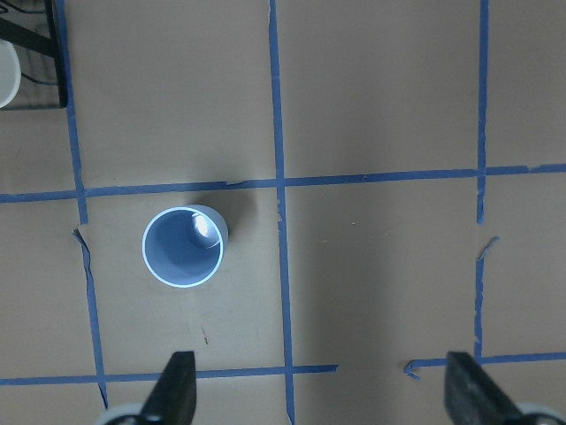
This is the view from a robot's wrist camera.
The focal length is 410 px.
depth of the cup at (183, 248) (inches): 19.1
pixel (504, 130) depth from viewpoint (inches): 19.1
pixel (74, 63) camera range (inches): 18.6
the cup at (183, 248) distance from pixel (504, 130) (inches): 15.9
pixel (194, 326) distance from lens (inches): 20.4
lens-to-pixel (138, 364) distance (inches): 20.6
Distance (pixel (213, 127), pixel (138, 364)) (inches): 12.4
